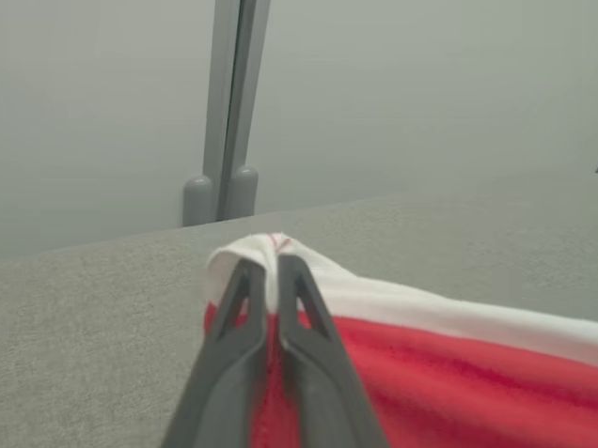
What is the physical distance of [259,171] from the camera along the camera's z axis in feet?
2.205

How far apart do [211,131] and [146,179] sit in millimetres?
102

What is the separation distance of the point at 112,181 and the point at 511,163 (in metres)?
0.780

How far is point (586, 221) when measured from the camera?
0.433 m

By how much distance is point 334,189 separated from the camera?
2.513 feet

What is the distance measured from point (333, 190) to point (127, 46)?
0.397 m

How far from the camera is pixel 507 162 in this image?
0.956 m

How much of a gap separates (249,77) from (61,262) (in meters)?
0.373

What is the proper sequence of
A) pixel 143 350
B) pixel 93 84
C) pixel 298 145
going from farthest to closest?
1. pixel 298 145
2. pixel 93 84
3. pixel 143 350

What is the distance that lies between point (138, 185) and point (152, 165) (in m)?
0.032

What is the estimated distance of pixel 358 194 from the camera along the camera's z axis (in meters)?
0.802

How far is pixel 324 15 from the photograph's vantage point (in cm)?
57.1

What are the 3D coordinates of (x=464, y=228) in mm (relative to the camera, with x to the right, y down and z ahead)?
(134, 4, 379)

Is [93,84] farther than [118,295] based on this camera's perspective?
Yes

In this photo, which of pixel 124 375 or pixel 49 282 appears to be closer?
pixel 124 375

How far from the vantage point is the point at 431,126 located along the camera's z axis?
2.566 feet

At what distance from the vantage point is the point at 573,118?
0.970m

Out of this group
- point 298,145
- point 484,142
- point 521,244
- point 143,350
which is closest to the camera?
point 143,350

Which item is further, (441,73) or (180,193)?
(441,73)

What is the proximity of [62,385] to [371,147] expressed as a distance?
62.6 cm

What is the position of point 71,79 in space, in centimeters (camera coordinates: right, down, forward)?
(-23.0, -14.7, 46.1)

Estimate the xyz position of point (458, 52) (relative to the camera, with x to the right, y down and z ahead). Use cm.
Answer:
(24.0, -26.0, 71.0)

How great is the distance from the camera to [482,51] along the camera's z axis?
0.732 m
